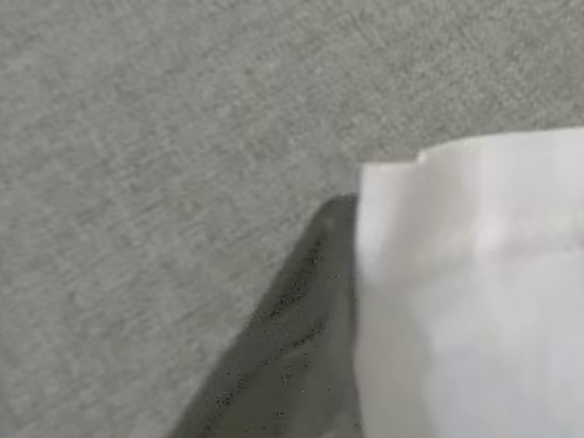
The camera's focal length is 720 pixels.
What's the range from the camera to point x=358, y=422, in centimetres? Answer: 9.9 cm
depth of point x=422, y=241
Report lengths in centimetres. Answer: 10.2 cm
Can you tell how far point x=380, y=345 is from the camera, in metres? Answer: 0.100 m
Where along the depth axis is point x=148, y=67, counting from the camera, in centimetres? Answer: 11.8 cm
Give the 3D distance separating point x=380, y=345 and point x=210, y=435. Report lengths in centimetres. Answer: 3.1 cm
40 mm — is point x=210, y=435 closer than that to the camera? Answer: no
